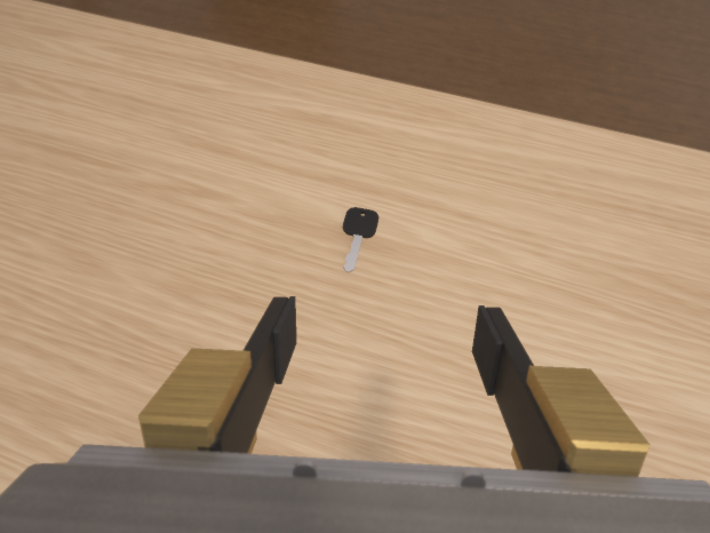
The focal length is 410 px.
- What's the distance from my viewpoint to the key at (x=358, y=231), in millimeters? A rough figure will do. Return JSON.
- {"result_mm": 307}
- Let me know the depth of the point at (x=611, y=58). Report lengths in millimeters. A rough figure will do. Return JSON.
- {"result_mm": 2022}
- camera to the point at (x=357, y=144) distance pls
Report lengths in millimeters. A rough figure will do. Return JSON.
- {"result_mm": 359}
- How far is the point at (x=637, y=213) from where the picture was taken, in millimeters? A rough figure will do. Return JSON.
- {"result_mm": 323}
- Could you estimate how far the point at (x=440, y=283) is from the camera, in millimeters? A rough figure will do. Return JSON.
- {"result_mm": 288}
- The point at (x=660, y=40) vs the point at (x=101, y=221): is the first one nearer the camera? Return JSON.
- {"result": false}
- What's the distance to the point at (x=623, y=189) from the camera position, in millimeters? A rough figure will do. Return JSON.
- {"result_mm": 336}
- What is the Euclidean distance between the point at (x=440, y=283) and the point at (x=101, y=221), in millimeters? A rough figure will do. Return JSON.
- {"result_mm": 254}
